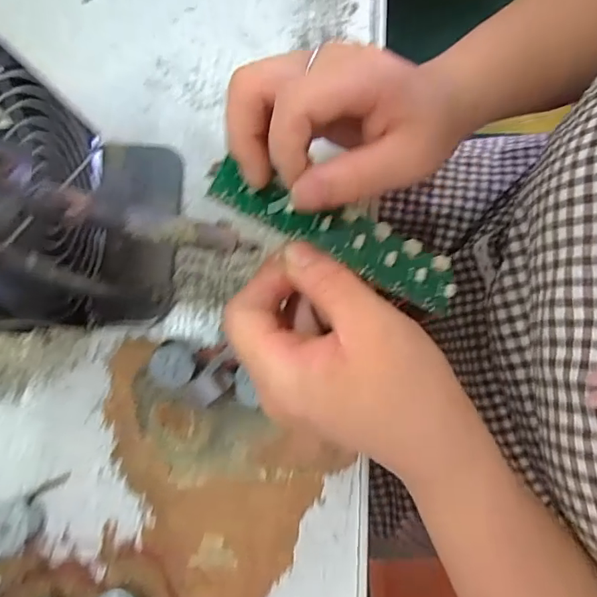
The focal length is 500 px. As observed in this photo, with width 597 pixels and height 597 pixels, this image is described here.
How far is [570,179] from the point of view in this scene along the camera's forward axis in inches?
9.49

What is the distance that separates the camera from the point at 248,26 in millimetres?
308

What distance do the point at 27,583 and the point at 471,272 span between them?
0.34 meters

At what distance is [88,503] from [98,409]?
4.7cm

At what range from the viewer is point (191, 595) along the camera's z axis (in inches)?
10.90

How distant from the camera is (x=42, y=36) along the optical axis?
1.037ft

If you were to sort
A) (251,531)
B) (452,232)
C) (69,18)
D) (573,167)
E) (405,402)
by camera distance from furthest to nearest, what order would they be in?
1. (452,232)
2. (69,18)
3. (251,531)
4. (573,167)
5. (405,402)

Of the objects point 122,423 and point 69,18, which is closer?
point 122,423

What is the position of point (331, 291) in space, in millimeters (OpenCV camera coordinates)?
(14, -4, 210)

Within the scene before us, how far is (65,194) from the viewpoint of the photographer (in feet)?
0.56

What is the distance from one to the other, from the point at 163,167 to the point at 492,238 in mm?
244

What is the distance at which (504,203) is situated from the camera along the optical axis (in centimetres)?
40.9

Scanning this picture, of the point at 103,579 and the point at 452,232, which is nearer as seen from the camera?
the point at 103,579

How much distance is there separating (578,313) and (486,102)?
123mm

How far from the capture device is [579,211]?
0.24m

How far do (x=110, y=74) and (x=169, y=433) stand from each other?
0.744 ft

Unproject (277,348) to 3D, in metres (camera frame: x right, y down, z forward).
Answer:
(-0.008, 0.018, 0.203)

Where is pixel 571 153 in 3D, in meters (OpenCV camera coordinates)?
(0.145, -0.078, 0.245)

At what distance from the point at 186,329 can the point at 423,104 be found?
7.07 inches

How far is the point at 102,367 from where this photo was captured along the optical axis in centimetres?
29.6

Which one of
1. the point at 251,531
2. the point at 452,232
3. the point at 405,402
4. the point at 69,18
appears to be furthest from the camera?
the point at 452,232

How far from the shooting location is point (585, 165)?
0.23 metres

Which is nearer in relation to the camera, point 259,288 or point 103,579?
point 259,288
